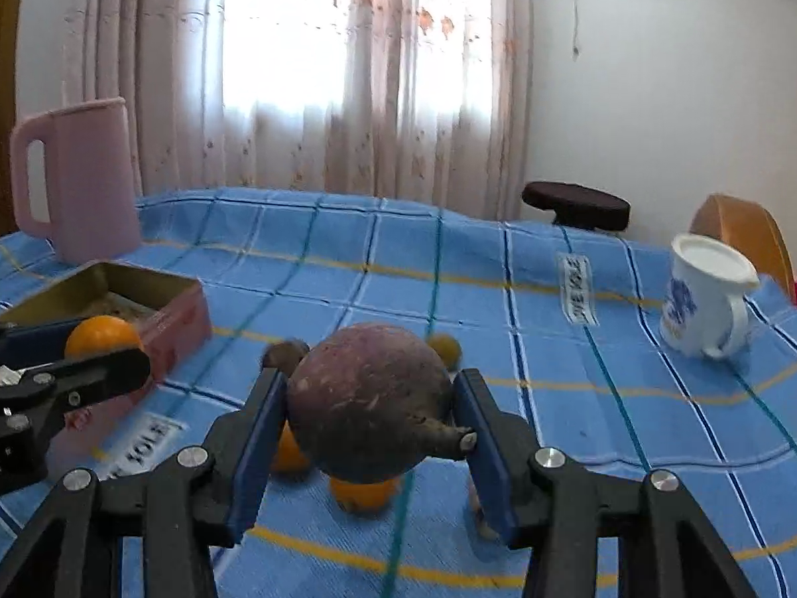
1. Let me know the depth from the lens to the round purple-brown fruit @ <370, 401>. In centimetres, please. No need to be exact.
Around 10 cm
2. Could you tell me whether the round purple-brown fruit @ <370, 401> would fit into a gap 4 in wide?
Yes
